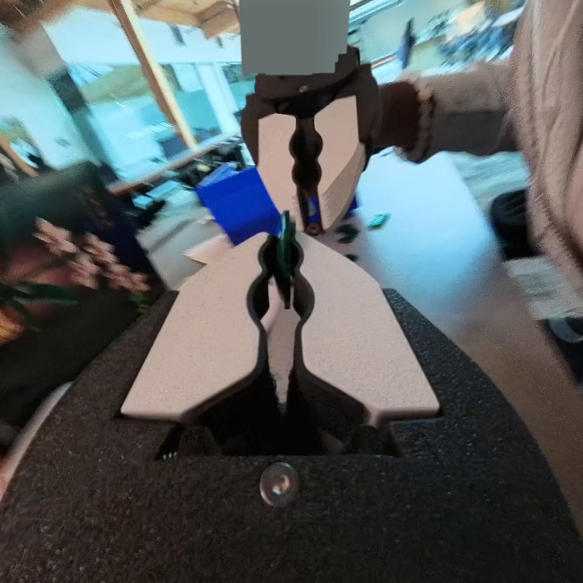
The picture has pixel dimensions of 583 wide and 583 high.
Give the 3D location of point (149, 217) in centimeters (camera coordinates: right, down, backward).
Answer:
(-130.9, -69.0, -287.1)

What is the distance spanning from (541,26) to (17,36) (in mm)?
6432

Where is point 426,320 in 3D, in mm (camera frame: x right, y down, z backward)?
(35, 7, -87)

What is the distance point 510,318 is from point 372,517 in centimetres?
20.2

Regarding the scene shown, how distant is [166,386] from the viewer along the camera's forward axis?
70 millimetres

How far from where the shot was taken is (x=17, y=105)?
13.379 feet

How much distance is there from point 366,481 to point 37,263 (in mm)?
346

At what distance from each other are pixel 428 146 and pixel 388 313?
0.262m

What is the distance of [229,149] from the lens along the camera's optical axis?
3595mm

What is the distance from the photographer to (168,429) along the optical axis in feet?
0.208

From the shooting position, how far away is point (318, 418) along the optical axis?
0.077m

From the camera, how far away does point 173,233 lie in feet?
2.447

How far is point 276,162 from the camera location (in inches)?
7.39

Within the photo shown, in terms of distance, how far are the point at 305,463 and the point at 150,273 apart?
0.407 metres

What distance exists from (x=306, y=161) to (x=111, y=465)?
0.189 meters

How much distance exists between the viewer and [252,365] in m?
0.075

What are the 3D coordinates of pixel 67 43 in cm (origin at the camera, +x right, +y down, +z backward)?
(-318.3, -351.9, -415.3)

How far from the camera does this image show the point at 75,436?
0.062m
